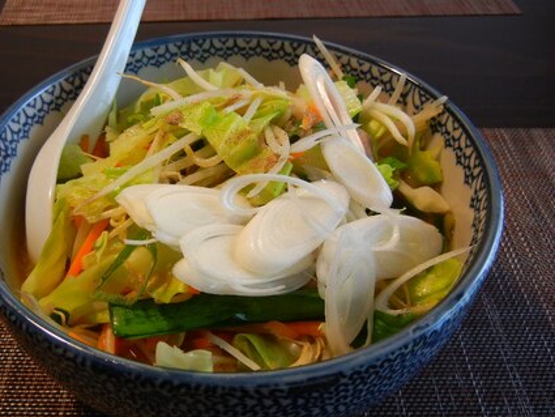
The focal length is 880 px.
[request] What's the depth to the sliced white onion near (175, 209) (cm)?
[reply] 34.8 cm
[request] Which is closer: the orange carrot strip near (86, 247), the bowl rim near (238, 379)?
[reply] the bowl rim
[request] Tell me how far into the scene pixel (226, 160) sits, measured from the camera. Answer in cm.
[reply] 37.1 cm
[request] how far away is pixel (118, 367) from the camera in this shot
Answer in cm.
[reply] 28.6 cm
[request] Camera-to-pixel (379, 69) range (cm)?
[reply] 42.5 cm
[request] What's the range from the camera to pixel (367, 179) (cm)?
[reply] 36.6 cm
